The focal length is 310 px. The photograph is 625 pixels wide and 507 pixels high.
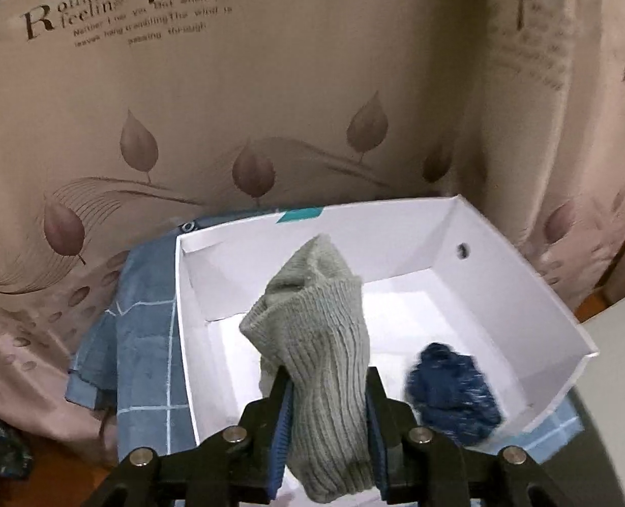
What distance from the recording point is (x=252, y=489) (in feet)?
0.183

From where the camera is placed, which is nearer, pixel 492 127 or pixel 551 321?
pixel 551 321

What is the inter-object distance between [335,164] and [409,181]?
125mm

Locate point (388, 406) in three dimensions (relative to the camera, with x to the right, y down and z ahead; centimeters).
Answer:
(2.3, 4.6, 8.4)

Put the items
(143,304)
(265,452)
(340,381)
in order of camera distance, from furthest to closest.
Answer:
(143,304), (340,381), (265,452)

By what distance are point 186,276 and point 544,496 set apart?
0.853ft

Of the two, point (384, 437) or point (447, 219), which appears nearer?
point (384, 437)

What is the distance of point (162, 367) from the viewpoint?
0.868ft

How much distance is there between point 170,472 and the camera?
0.192 feet

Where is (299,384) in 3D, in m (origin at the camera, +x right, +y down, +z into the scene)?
(-0.005, 0.045, 0.101)

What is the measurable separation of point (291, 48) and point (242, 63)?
0.054 meters

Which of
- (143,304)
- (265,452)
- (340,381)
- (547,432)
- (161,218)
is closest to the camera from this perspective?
(265,452)

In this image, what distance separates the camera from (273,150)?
38.8 centimetres

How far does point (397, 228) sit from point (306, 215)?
10.4 cm

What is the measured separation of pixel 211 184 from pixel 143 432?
1.056ft

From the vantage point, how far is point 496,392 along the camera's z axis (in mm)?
256

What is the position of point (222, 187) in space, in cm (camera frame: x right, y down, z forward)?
(-12.6, -9.5, 42.0)

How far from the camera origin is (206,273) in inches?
10.45

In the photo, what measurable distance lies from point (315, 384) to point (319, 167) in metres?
0.360

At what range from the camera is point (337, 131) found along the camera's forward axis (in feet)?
1.229

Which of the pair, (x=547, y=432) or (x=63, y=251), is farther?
(x=63, y=251)

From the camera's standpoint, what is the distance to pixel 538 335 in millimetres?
228

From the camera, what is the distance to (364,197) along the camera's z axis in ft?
1.538
